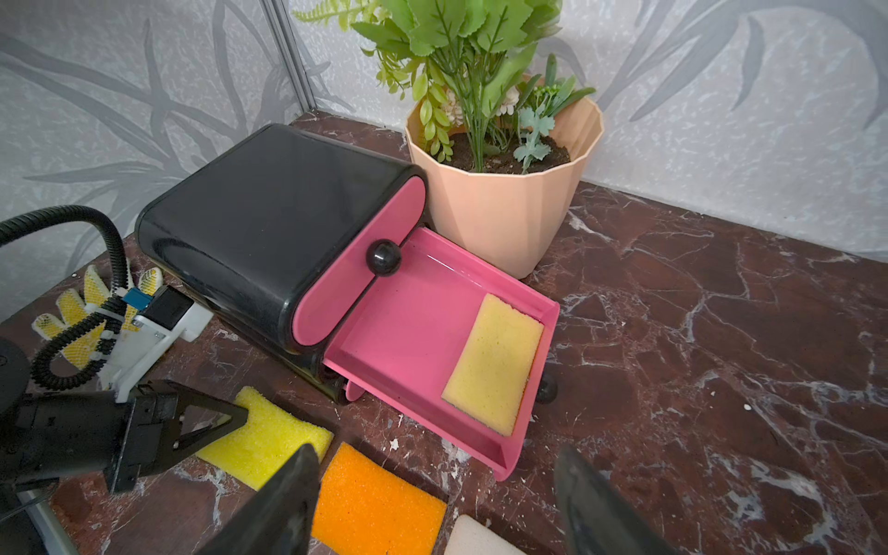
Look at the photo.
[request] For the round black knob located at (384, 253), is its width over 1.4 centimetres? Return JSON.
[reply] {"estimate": true}
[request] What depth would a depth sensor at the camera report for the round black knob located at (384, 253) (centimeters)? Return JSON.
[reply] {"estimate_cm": 25.7}
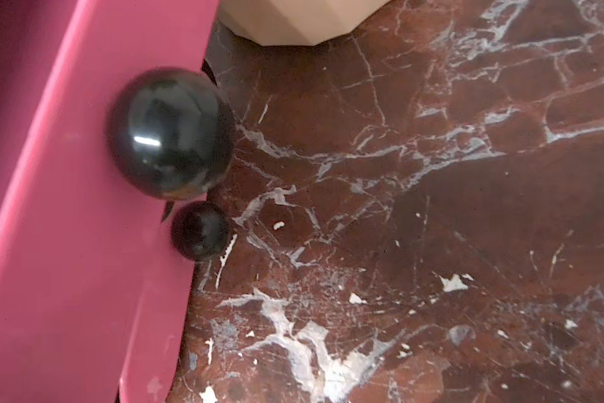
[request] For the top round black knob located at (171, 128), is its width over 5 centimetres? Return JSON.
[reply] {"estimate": false}
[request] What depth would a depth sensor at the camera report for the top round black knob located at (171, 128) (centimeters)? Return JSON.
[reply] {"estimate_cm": 9.8}
